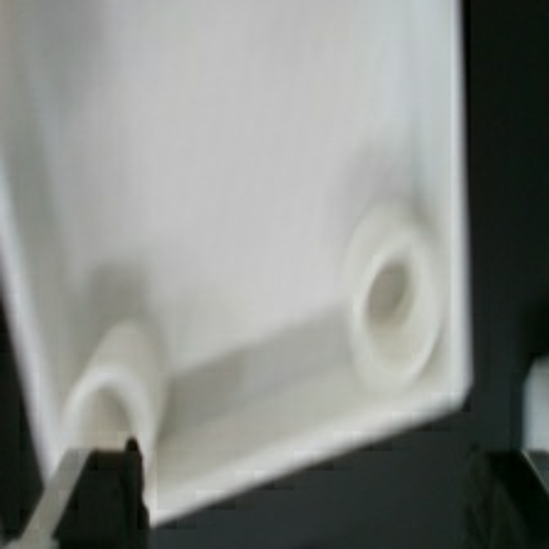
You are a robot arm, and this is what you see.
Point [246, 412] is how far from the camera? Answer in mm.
174 mm.
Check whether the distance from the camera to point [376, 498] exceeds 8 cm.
Yes.
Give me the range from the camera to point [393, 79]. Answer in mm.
158 mm.
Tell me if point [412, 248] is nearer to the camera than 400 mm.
Yes.
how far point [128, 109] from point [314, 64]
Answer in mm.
76 mm.
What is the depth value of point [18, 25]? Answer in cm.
14.9 cm.
